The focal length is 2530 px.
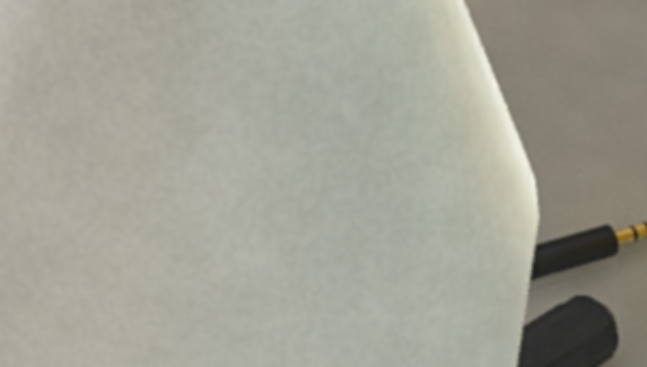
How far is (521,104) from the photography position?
0.604 metres

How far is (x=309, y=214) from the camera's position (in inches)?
9.71

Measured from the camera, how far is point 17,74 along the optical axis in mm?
246

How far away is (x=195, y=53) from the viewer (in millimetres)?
240

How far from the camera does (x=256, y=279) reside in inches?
9.71

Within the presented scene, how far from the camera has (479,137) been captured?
26.3 cm
